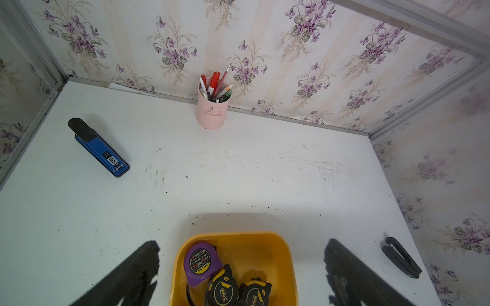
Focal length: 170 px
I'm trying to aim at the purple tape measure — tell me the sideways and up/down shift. 8.4 cm to the left / 25.9 cm down
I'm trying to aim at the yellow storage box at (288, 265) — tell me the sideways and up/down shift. 10.2 cm to the right / 28.9 cm down
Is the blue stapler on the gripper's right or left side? left
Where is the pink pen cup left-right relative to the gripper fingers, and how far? 8.0 cm to the left
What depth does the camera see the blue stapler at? 38.8 cm
